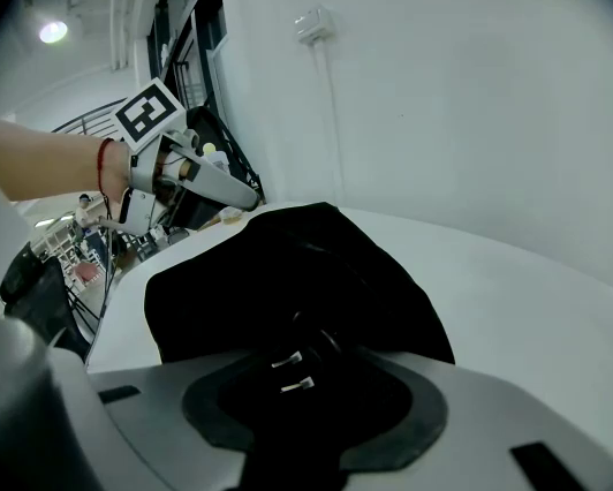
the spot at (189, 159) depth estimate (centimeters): 15.5
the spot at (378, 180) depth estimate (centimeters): 40.4
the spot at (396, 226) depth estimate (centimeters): 30.9
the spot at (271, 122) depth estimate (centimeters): 54.8
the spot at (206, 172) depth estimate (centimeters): 16.4
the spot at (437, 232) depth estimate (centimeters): 26.1
